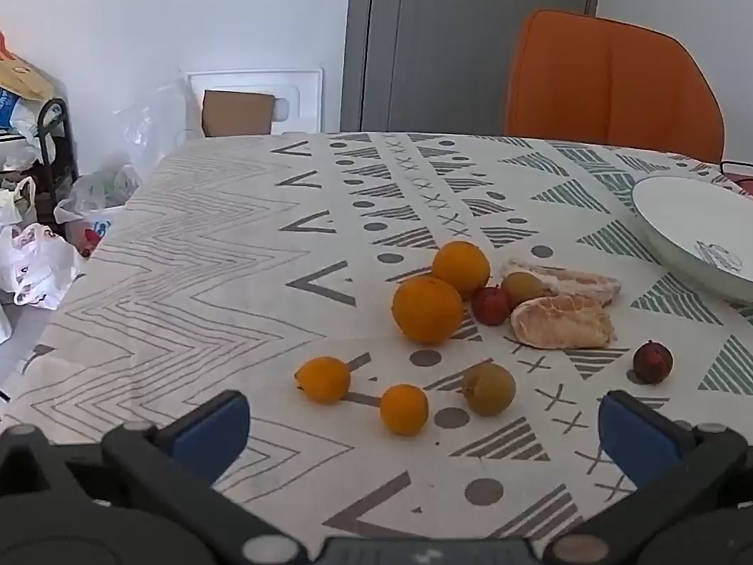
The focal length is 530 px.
the small orange fruit at (402, 402) width (mm): 23
nearer item, the dark red fruit at (652, 358) vs the cloth at (252, 258): dark red fruit
